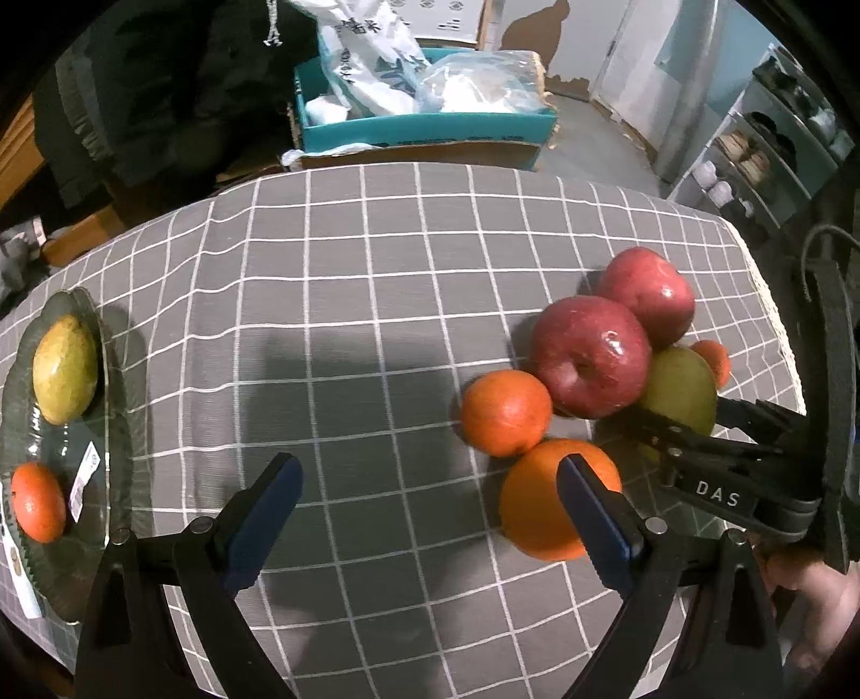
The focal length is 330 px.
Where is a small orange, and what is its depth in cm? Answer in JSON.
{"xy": [506, 413], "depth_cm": 14.5}
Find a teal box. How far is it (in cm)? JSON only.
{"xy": [401, 129], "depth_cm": 31.8}
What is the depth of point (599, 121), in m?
1.104
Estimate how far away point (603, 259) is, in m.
0.239
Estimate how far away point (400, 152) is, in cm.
34.9
